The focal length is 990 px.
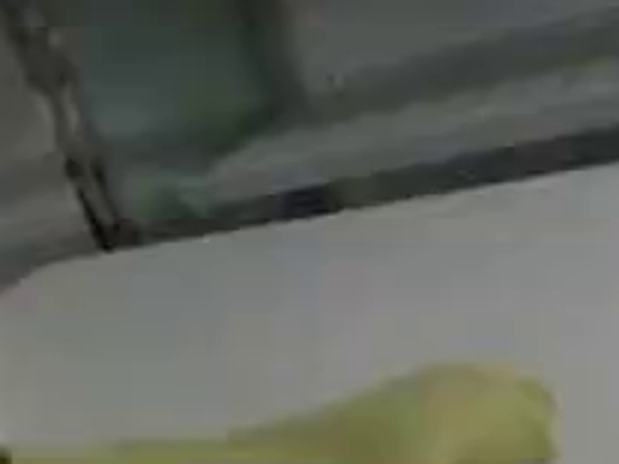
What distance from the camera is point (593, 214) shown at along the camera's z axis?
0.50 metres

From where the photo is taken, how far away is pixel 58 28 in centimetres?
116.0

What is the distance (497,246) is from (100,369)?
223mm

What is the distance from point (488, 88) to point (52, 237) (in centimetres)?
61.8

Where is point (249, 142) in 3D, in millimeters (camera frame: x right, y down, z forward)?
(-79, -119, 1389)

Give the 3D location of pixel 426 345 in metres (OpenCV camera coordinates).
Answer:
(0.051, 0.049, 0.425)

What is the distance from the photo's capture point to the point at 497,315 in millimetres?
428

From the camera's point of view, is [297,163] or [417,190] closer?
[297,163]

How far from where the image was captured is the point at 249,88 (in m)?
1.47

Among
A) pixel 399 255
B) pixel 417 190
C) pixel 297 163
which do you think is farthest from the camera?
pixel 417 190

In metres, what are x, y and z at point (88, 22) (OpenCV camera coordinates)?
(-0.254, -0.238, 1.207)

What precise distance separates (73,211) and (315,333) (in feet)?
3.03

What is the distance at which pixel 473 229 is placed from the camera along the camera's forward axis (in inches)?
21.57

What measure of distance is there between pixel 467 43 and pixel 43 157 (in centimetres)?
82.9

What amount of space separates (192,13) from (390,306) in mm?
977

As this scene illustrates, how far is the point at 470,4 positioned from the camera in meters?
1.39

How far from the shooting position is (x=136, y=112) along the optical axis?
1.25 metres

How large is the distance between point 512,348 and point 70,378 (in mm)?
261

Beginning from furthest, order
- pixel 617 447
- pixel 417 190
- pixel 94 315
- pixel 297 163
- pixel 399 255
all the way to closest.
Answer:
pixel 417 190 → pixel 297 163 → pixel 94 315 → pixel 399 255 → pixel 617 447

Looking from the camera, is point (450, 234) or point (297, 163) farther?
point (297, 163)

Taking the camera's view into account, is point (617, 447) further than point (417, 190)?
No

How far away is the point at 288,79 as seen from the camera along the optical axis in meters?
1.54

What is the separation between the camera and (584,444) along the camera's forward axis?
0.31 metres
